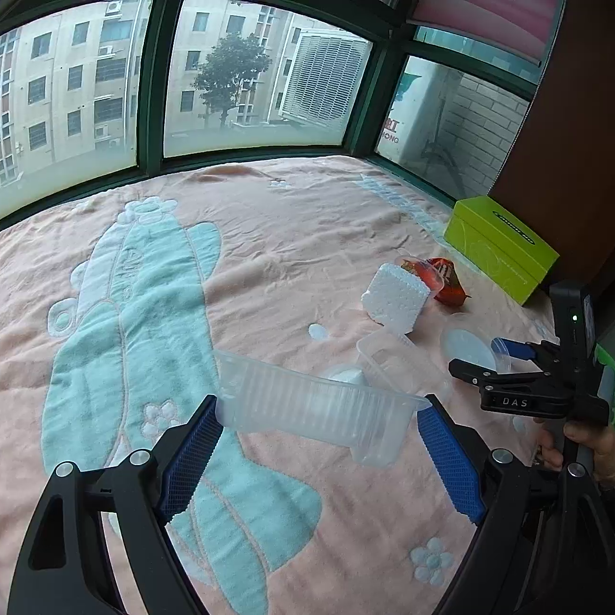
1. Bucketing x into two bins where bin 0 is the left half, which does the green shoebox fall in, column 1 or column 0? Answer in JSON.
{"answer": "column 1"}
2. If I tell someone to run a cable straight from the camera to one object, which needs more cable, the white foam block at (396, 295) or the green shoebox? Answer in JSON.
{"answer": "the green shoebox"}
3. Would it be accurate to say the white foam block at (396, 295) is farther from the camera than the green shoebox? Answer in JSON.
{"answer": "no"}
